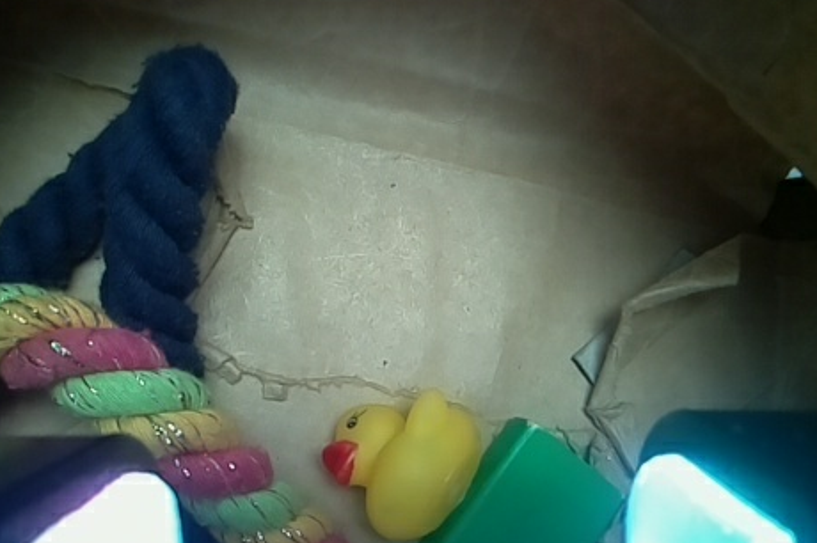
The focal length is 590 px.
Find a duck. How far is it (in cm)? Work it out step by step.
Position in the image: (416, 462)
Edges: (370, 405), (452, 510)
Span in pixels = √((452 - 370)² + (510 - 405)²) = 133 px
True span ≈ 2.9 cm
Distance = focal length × true span / span in pixels = 590 × 2.9 / 133 = 12.9 cm
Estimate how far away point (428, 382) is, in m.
0.145
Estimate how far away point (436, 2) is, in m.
0.141
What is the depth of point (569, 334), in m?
0.151
